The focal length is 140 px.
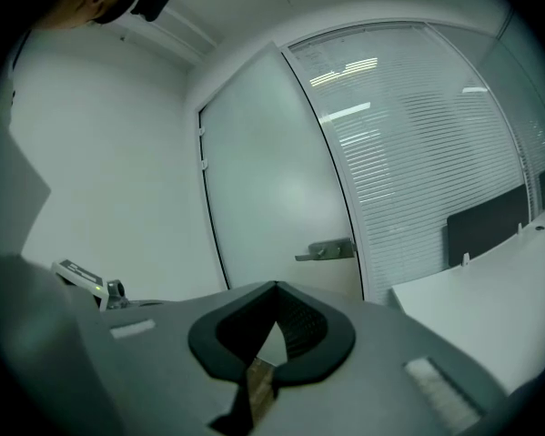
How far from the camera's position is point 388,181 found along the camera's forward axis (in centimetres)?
46.4

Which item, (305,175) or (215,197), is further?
(215,197)

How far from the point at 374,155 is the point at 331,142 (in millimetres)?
199

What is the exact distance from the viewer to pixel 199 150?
0.973m

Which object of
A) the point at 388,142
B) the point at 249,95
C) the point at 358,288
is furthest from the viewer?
the point at 249,95

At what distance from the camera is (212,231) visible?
3.077 feet

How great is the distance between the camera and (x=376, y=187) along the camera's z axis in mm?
493

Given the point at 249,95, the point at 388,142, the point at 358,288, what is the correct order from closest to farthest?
the point at 388,142 < the point at 358,288 < the point at 249,95

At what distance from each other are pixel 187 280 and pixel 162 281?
0.162 metres

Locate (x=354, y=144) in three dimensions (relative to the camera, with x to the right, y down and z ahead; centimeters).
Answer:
(36.5, -33.0, 51.3)

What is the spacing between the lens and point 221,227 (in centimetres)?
91.1

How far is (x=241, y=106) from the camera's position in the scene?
0.782m

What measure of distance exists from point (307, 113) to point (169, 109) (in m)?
1.365

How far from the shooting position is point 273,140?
2.278 feet

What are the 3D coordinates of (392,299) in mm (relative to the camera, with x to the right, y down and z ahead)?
(565, 389, 467)

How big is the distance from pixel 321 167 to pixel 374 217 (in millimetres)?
323

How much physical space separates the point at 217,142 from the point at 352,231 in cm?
102.9

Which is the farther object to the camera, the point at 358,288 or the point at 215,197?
the point at 215,197

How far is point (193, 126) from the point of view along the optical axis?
0.986 m

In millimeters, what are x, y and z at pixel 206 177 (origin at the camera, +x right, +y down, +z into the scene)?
(-495, -300, 958)

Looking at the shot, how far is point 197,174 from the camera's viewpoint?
968mm

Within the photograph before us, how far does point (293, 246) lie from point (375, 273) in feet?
1.352

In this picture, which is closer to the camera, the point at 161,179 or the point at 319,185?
the point at 319,185
